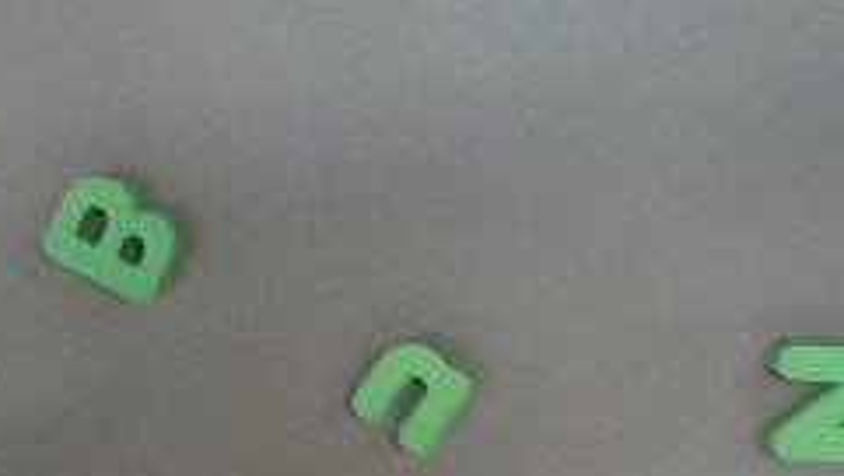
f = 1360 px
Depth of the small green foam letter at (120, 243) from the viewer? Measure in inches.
about 14 inches
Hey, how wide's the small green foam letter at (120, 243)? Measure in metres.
about 0.03 metres
